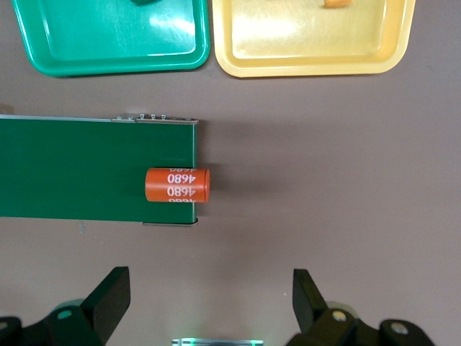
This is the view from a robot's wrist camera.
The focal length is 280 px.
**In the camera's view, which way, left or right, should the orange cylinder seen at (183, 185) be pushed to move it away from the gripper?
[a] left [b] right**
[a] left

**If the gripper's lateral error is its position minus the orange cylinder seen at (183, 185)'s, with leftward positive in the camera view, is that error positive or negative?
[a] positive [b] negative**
[b] negative

